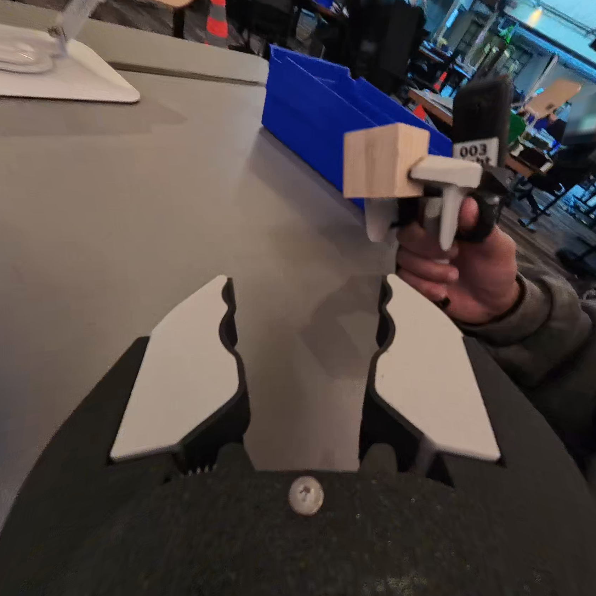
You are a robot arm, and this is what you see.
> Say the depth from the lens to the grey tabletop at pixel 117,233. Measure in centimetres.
It's about 23.8 centimetres away.
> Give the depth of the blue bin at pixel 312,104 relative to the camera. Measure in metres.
The blue bin at pixel 312,104 sits about 0.394 metres away.
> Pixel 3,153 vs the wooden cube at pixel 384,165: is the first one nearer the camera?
nope
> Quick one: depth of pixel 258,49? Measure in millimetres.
I'd estimate 3252 millimetres.
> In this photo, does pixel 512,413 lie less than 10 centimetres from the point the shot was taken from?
yep
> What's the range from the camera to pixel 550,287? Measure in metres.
It's 0.275 metres away.
